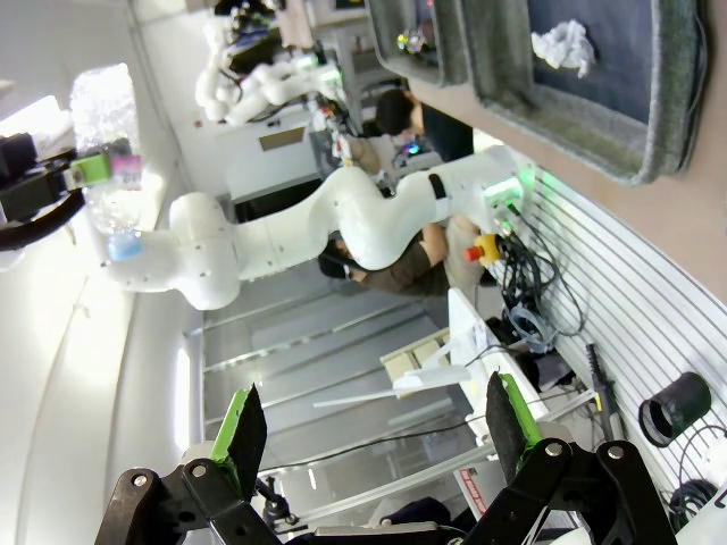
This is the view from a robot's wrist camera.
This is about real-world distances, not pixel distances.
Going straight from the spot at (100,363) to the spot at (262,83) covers 1.85 m.
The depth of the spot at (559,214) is 0.74 m.
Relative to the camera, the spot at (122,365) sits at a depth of 2.30 m.
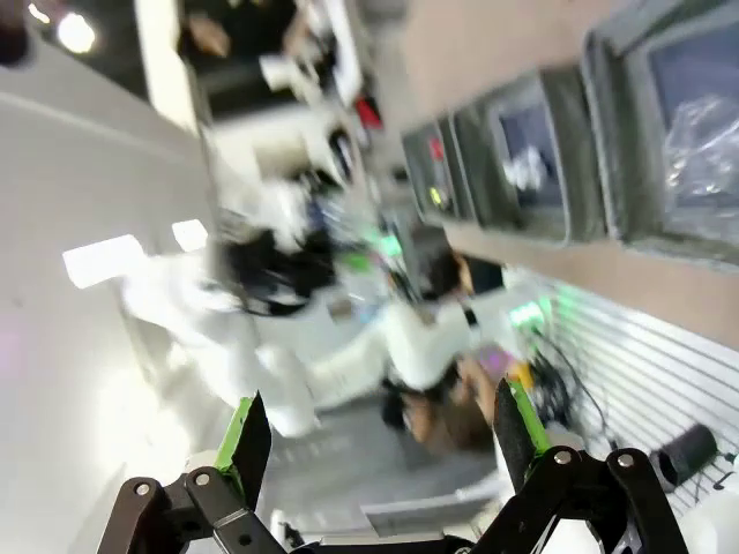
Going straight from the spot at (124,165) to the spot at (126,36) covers 2.81 m.
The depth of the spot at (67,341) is 1.84 m.
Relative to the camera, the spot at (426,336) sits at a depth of 0.95 m.
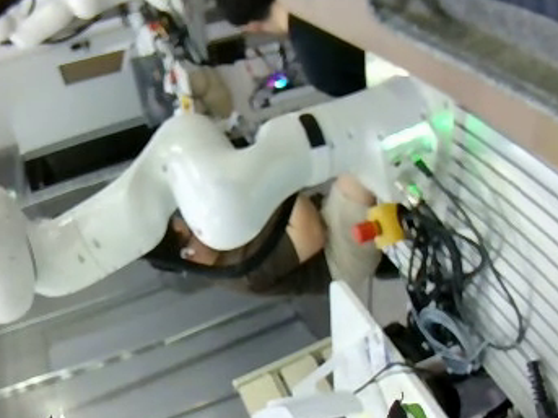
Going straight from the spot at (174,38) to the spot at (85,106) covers 3.33 m.
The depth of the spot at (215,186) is 0.77 m.
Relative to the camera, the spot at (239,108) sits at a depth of 2.63 m.
